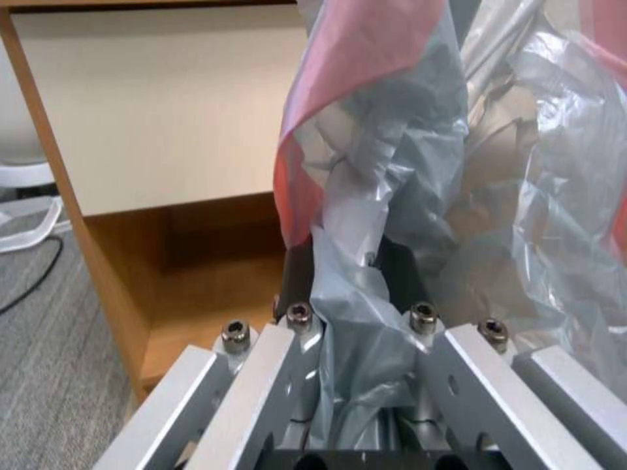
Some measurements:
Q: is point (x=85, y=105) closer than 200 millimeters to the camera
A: no
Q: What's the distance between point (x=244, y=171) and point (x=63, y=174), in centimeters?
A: around 17.8 centimeters
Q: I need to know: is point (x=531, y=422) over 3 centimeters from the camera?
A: yes
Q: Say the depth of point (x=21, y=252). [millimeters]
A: around 756 millimeters
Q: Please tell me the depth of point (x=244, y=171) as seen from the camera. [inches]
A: around 13.8 inches
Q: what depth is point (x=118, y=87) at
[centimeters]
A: around 29.2 centimeters
